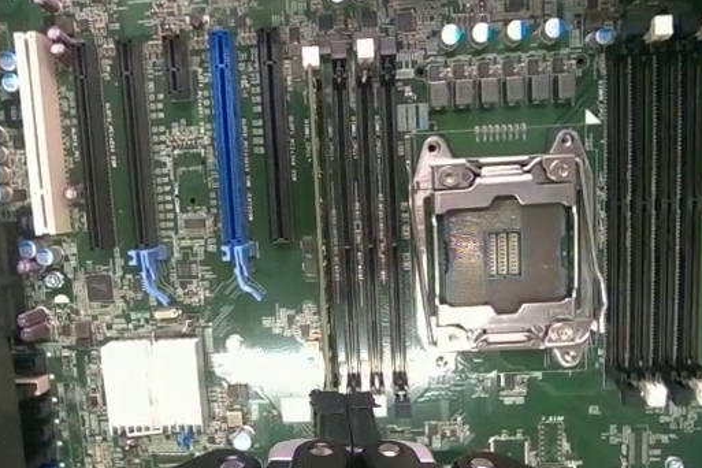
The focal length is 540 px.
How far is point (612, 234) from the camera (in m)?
0.228
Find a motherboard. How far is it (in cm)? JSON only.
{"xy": [387, 155], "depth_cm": 23.3}
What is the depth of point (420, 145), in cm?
23.3
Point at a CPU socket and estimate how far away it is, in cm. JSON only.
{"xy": [507, 264], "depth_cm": 23.4}
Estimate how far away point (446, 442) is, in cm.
24.7
